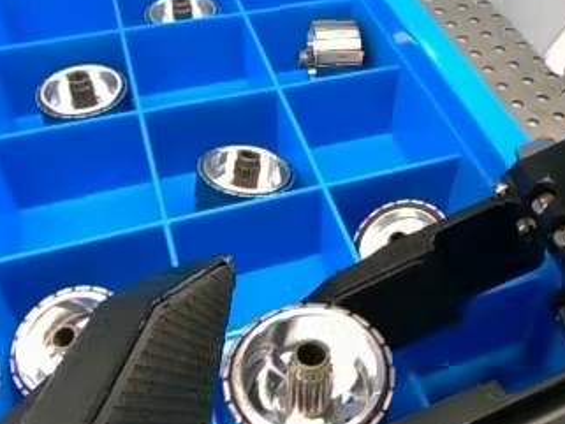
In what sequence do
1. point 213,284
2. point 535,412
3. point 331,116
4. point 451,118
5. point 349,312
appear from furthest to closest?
point 331,116 → point 451,118 → point 349,312 → point 535,412 → point 213,284

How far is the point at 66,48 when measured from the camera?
0.938 feet

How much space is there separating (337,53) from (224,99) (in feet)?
0.187

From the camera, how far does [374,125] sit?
288mm

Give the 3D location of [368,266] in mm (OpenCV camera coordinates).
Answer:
(22, 14, 178)

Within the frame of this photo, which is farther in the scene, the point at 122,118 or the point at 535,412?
the point at 122,118

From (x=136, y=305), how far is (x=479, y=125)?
0.522 ft

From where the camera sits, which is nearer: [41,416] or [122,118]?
[41,416]

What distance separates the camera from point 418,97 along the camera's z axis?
0.260 meters

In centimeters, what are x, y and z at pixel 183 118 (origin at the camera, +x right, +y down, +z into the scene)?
(-3.5, -3.4, 26.3)

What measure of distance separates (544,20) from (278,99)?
16.1 centimetres

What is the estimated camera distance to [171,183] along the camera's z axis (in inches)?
10.80

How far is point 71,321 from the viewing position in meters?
0.208

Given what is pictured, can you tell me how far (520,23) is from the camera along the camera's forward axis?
0.371 ft

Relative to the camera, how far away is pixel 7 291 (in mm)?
216

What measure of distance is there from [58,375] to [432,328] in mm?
127

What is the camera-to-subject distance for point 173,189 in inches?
10.72

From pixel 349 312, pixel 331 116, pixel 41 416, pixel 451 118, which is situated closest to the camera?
pixel 41 416

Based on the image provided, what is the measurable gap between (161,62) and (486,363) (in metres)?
0.182

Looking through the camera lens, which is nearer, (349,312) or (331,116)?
(349,312)

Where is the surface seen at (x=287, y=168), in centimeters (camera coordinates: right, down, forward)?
(0.3, -1.6, 25.3)

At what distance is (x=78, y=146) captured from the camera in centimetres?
25.7

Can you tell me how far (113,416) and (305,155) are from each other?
0.175 meters
